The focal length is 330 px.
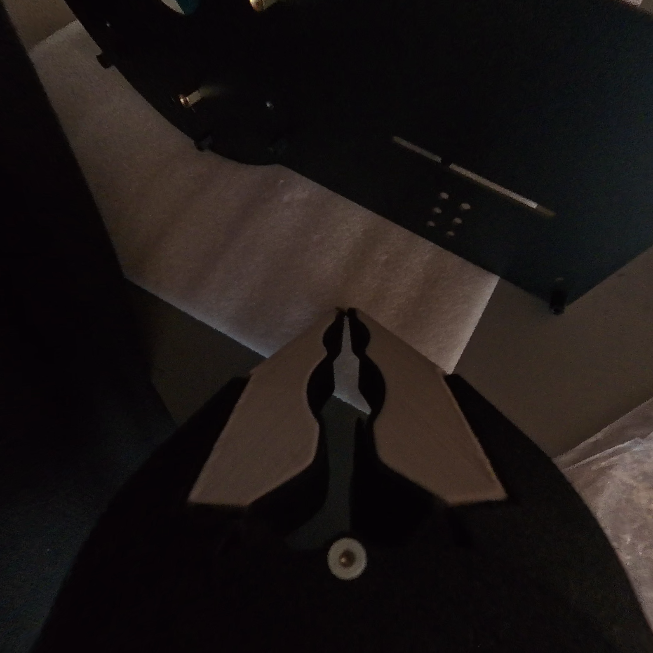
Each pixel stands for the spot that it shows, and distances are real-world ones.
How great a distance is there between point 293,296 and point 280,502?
4.37 inches

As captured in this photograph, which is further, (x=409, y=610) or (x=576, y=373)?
(x=576, y=373)

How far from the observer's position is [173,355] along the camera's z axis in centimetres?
16.6

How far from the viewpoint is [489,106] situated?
4.22 inches

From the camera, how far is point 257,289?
0.552 feet

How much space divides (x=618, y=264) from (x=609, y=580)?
0.379ft

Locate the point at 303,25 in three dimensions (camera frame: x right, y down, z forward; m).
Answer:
(-0.007, -0.104, 0.123)

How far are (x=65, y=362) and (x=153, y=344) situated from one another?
0.04 m

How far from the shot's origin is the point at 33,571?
5.00 inches

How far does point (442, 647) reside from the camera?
39mm

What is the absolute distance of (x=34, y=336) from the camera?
13.2cm

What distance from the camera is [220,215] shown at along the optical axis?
0.605 ft

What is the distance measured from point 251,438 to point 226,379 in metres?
0.09

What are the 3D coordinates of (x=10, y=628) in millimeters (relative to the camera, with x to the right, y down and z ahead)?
(-117, 112, 126)

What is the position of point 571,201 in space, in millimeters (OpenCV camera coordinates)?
(86, -43, 113)

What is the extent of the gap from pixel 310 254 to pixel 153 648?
150 millimetres

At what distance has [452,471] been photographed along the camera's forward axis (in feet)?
0.21

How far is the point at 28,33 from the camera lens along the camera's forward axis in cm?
26.2

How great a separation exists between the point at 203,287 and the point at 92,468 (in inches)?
3.59
